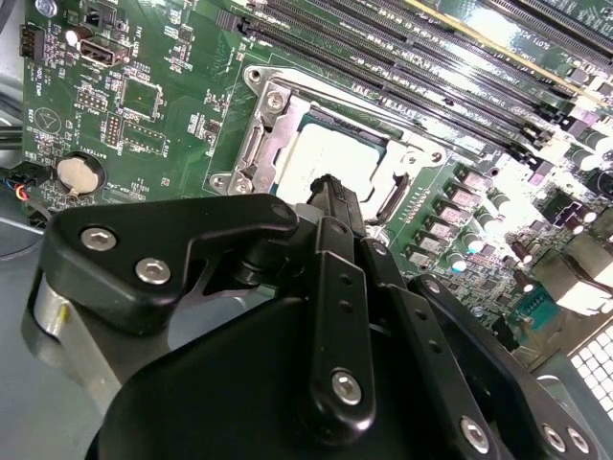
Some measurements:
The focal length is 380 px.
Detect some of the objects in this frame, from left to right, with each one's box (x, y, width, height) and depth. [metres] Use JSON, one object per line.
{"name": "green motherboard", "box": [22, 0, 591, 338], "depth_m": 0.176}
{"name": "cylindrical capacitor", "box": [65, 26, 28, 21], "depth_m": 0.151}
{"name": "black memory slot", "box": [252, 22, 260, 129], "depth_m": 0.159}
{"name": "black memory slot", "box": [262, 0, 263, 135], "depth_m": 0.153}
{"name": "black memory slot", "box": [309, 0, 230, 112], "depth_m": 0.168}
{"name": "cylindrical capacitor", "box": [446, 252, 21, 21], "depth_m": 0.213}
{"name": "cylindrical capacitor", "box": [463, 231, 22, 23], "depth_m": 0.206}
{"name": "cylindrical capacitor", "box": [477, 212, 23, 22], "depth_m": 0.199}
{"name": "cylindrical capacitor", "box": [491, 193, 22, 24], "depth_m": 0.194}
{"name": "cylindrical capacitor", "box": [511, 241, 23, 23], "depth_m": 0.208}
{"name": "cylindrical capacitor", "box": [513, 270, 21, 23], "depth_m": 0.218}
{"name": "cylindrical capacitor", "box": [564, 217, 20, 18], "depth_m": 0.196}
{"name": "cylindrical capacitor", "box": [571, 149, 31, 23], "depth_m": 0.180}
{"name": "cylindrical capacitor", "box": [576, 205, 22, 18], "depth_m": 0.191}
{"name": "cylindrical capacitor", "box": [583, 129, 30, 25], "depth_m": 0.175}

